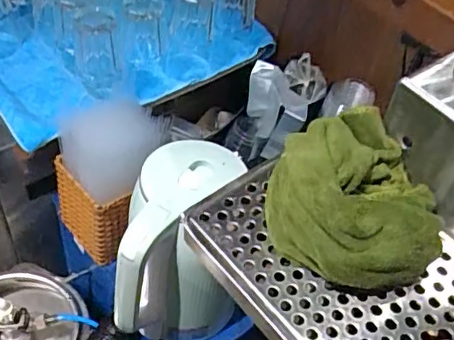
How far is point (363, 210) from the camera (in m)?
0.38
